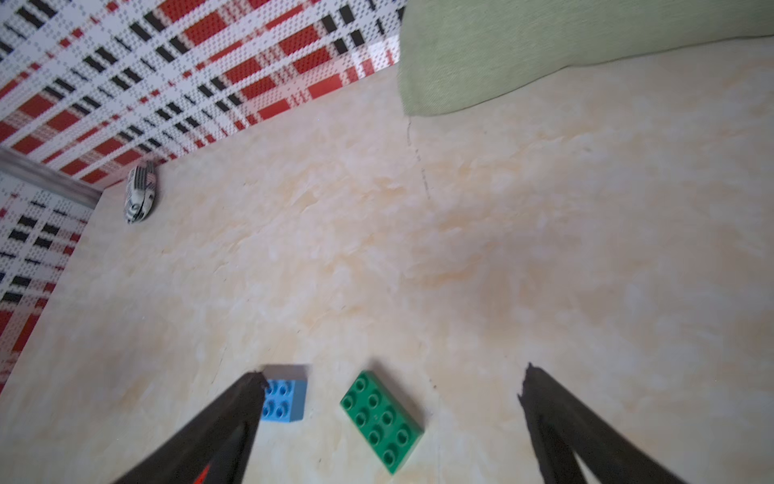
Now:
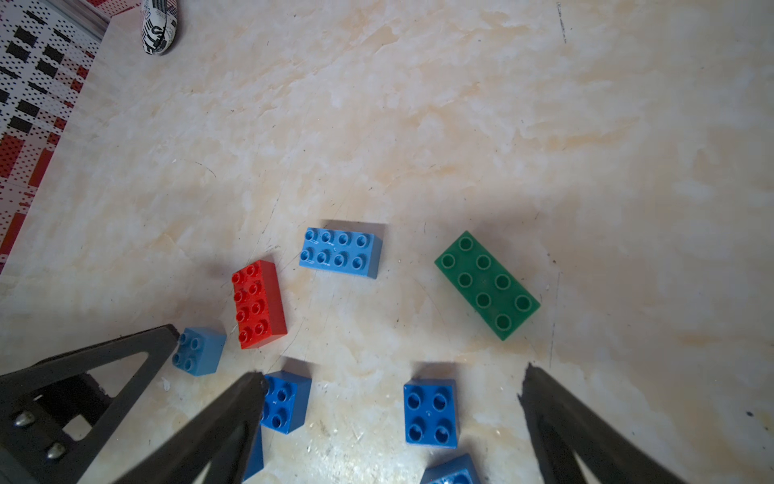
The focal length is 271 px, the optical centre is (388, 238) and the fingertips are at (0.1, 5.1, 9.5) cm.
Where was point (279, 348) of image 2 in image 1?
out of view
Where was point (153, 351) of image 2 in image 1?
out of view
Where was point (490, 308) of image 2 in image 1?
[379, 445]
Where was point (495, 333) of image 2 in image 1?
[385, 469]
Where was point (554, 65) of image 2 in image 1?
[423, 217]
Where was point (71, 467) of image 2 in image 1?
out of view
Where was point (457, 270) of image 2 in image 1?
[354, 411]
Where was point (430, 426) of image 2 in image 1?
out of view
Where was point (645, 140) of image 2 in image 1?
[487, 274]
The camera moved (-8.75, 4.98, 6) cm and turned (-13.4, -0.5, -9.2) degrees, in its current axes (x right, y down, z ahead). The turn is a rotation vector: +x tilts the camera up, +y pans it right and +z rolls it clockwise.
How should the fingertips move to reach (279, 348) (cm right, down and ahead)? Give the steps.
Match in image 1: out of view, so can't triangulate
Estimated depth ≈ 23.6 cm
Right of the camera ≈ -9.5 cm
Down from the camera ≈ 8.9 cm
Offset = (right, down, depth) - fingertips = (-9.5, 8.9, 23.6) - (0.1, 5.1, 9.5) = (-9.6, 3.8, 14.1) cm
If I closed now, would that point be between the fingertips? no
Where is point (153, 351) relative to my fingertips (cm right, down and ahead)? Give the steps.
Match in image 1: out of view, so can't triangulate
Estimated depth ≈ 17.8 cm
Right of the camera ≈ -15.5 cm
Down from the camera ≈ 6.9 cm
Offset = (right, down, depth) - fingertips = (-15.5, 6.9, 17.8) - (0.1, 5.1, 9.5) = (-15.6, 1.8, 8.3) cm
If I closed now, would that point be between the fingertips? no
